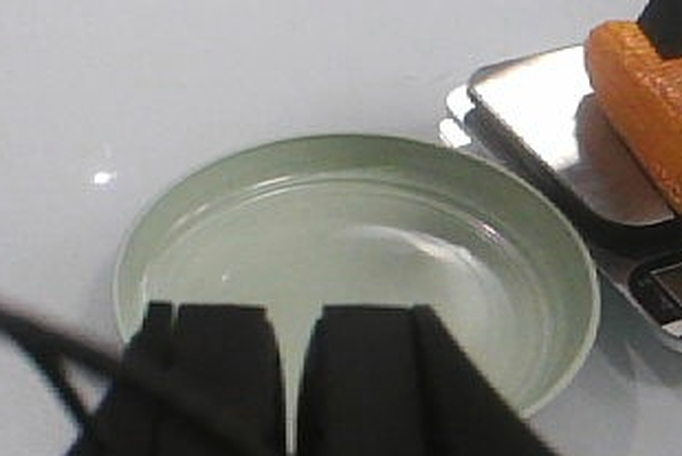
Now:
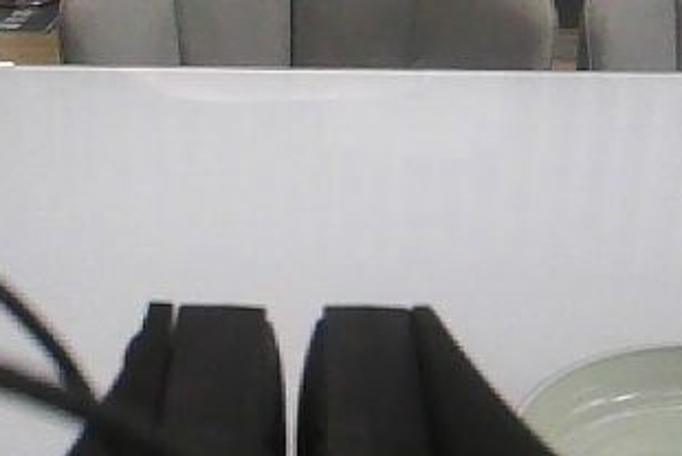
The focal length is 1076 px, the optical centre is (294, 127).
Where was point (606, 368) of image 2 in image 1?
[207, 179]
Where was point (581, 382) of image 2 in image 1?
[189, 196]
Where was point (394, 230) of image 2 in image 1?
[9, 74]
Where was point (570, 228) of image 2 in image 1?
[171, 37]
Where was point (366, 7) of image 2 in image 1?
out of view
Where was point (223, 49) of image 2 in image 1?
out of view
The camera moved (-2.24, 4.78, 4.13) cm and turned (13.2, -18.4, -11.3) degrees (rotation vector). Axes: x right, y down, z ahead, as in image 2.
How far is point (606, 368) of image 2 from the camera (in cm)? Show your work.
In image 1: (207, 179)
Lens distortion: small
Without the rotation = (207, 179) rotated by (-13.2, 18.4, 11.3) degrees = (525, 456)
Disparity in y = 456 − 368 = 88 px
Pixels from centre = 456 − 127 = 329 px
Depth = (focal length × move down − pixels from centre × move ahead) ÷ disparity = (1076 × 4.78 − 329 × 4.13) ÷ 88 = (5143.28 − 1358.77) ÷ 88 = 3784.51 ÷ 88 = 43.0 cm
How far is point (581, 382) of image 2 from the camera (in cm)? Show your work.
In image 1: (189, 196)
Lens distortion: small
Without the rotation = (189, 196) rotated by (-13.2, 18.4, 11.3) degrees = (503, 469)
Disparity in y = 469 − 382 = 87 px
Pixels from centre = 469 − 127 = 342 px
Depth = (focal length × move down − pixels from centre × move ahead) ÷ disparity = (1076 × 4.78 − 342 × 4.13) ÷ 87 = (5143.28 − 1412.46) ÷ 87 = 3730.82 ÷ 87 = 42.9 cm
